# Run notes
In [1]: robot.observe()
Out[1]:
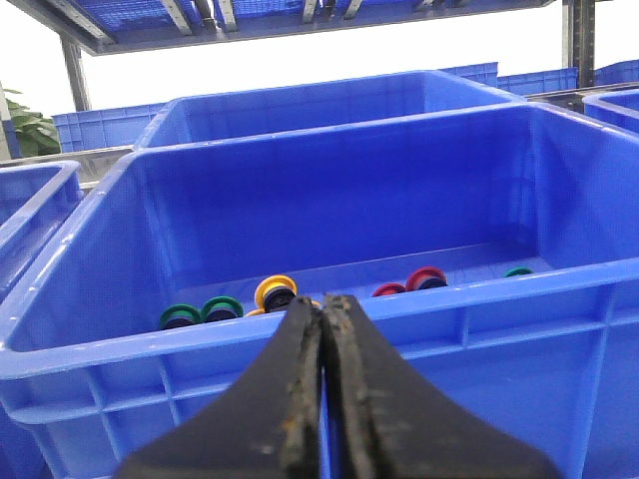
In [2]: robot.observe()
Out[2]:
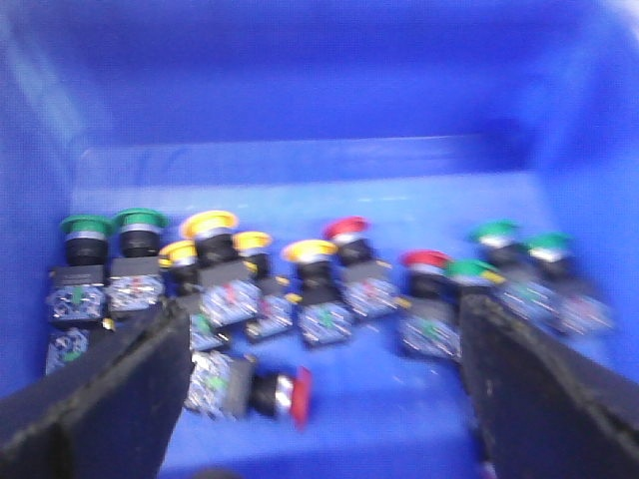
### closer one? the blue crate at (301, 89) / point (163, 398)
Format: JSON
{"result": "point (163, 398)"}

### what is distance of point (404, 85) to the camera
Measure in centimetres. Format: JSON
{"result_cm": 39.6}

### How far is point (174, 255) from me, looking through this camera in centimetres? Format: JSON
{"result_cm": 35.1}

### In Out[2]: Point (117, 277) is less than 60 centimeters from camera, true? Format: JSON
{"result": true}

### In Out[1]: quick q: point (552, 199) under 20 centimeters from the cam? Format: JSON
{"result": false}

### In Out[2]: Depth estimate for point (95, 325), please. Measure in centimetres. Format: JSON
{"result_cm": 32.4}

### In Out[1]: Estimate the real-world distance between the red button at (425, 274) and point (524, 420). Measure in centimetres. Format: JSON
{"result_cm": 18.7}

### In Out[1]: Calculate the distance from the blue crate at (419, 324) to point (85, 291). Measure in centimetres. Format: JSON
{"result_cm": 21.1}

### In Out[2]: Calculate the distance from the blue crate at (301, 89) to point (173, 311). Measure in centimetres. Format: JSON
{"result_cm": 31.1}

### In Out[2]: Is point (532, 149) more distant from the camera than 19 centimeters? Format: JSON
{"result": true}

